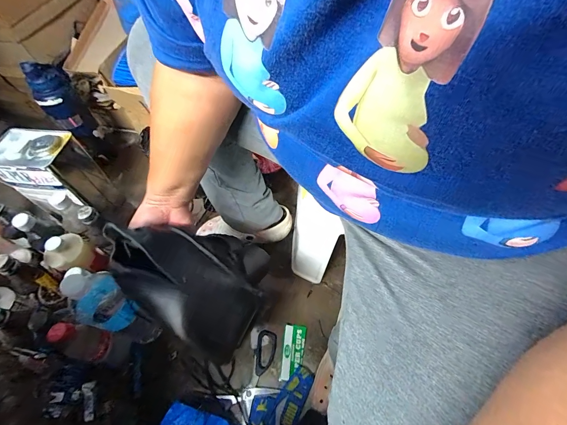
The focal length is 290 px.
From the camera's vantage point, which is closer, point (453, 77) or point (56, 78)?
point (453, 77)

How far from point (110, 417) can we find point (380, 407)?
1.734 ft

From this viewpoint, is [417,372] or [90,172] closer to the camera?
[417,372]

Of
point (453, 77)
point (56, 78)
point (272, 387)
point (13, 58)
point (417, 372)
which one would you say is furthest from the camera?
point (13, 58)

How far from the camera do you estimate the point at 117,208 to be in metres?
0.792

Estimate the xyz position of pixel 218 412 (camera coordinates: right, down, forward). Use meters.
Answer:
(-0.116, 0.357, 0.523)

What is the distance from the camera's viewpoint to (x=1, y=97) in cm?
104.2

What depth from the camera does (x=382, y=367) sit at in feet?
0.625

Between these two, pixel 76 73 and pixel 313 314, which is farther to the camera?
pixel 76 73

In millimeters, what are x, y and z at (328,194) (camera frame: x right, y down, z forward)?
(35, -14, 226)

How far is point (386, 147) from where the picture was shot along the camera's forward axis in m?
0.136

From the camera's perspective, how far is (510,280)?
0.189 metres

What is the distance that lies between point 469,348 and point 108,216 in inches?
32.69

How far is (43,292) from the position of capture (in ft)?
1.796

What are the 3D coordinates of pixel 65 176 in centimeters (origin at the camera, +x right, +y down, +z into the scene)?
(-48.7, -8.1, 65.4)

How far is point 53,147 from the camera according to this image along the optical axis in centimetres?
60.7

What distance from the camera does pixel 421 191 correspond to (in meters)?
0.152

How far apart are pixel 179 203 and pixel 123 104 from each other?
0.534m

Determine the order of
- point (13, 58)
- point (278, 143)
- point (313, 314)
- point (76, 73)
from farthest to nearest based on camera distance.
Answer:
point (76, 73), point (13, 58), point (313, 314), point (278, 143)

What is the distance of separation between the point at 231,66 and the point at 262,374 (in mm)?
549

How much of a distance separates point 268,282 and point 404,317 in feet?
1.529

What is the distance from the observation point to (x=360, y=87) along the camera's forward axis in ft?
0.437
